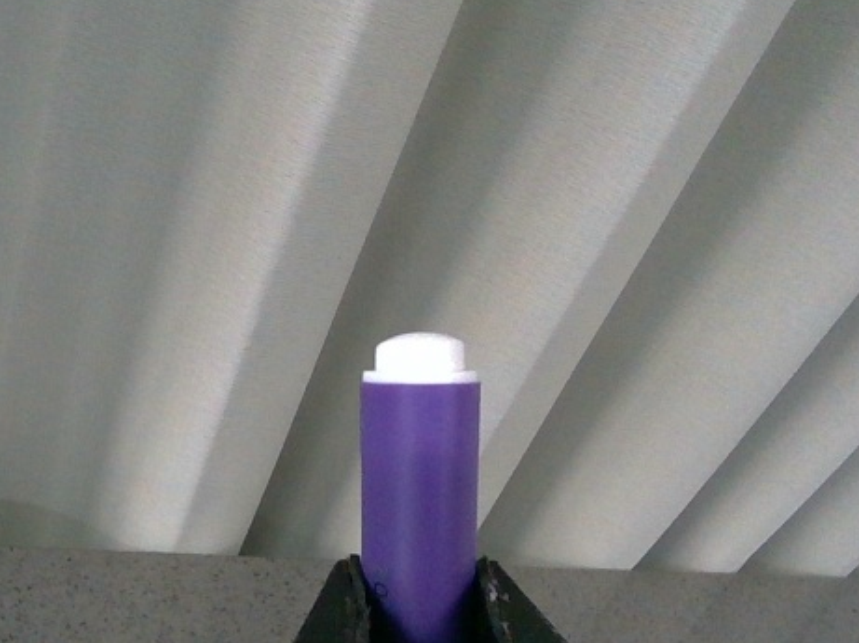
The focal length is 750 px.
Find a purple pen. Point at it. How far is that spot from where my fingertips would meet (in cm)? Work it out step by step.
Where the fingertips would meet: at (407, 591), depth ≈ 10.2 cm
Purple pen: at (420, 399), depth ≈ 8.7 cm
Ahead = object depth - fingertip depth = 8.7 - 10.2 = -1.5 cm
Right of the fingertips ≈ 0.0 cm
Down from the fingertips ≈ -2.5 cm
Distance = √(ahead² + right² + down²) = √((-1.5)² + 0.0² + (-2.5)²) = 2.9 cm
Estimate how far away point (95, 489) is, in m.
0.408
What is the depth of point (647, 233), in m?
0.361
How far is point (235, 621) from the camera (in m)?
0.388
